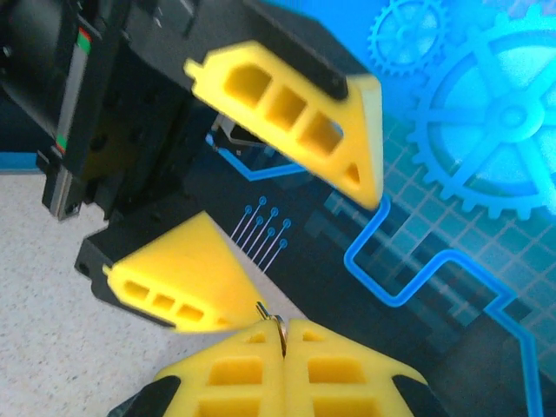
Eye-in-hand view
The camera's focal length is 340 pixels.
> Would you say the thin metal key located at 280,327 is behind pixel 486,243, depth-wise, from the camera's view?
no
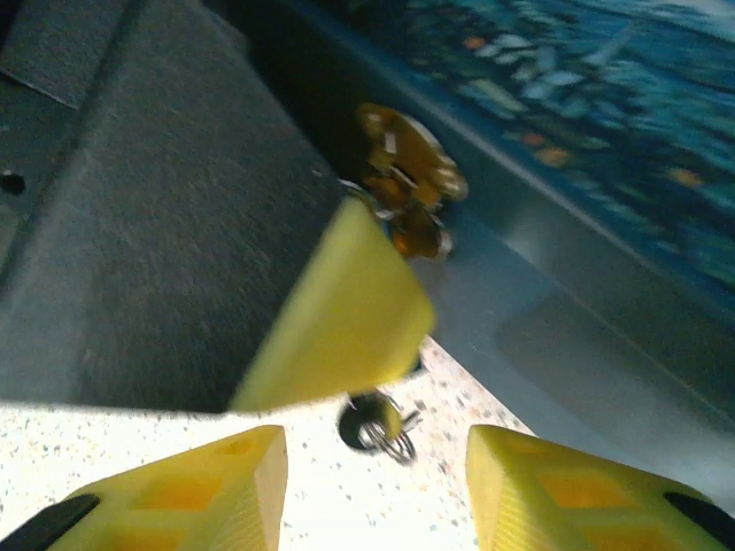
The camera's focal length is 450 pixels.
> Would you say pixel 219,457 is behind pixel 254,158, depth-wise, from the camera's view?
yes
